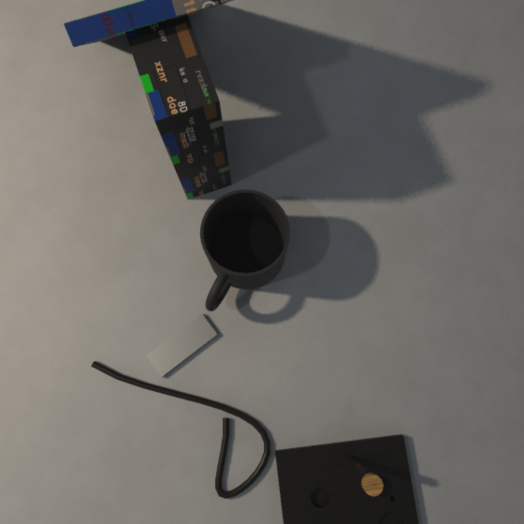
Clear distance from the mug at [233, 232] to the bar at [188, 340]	0.022 metres
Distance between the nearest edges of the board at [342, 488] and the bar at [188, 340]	0.128 metres
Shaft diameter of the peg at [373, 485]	0.019 metres
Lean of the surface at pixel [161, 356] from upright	90°
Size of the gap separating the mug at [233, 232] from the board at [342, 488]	0.152 metres
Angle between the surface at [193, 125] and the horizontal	90°
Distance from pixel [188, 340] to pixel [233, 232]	0.126 metres
